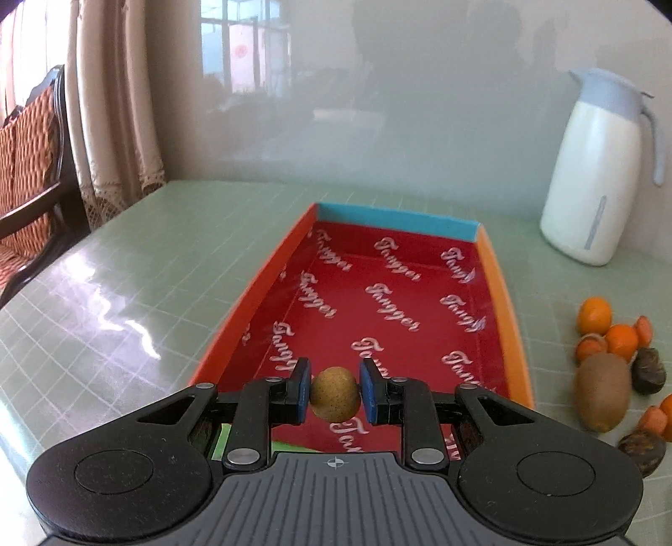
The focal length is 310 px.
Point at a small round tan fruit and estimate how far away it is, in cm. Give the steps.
Location: (335, 400)
Endpoints: (335, 366), (335, 423)
Apparent size = 423 − 366 = 57 px
Real size ≈ 2.3 cm
Depth = focal length × real size / apparent size = 310 × 2.3 / 57 = 12.5 cm
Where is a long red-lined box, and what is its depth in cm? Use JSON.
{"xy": [391, 294], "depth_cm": 27.1}
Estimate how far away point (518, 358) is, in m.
0.14
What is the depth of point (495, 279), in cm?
20.9
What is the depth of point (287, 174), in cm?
52.0
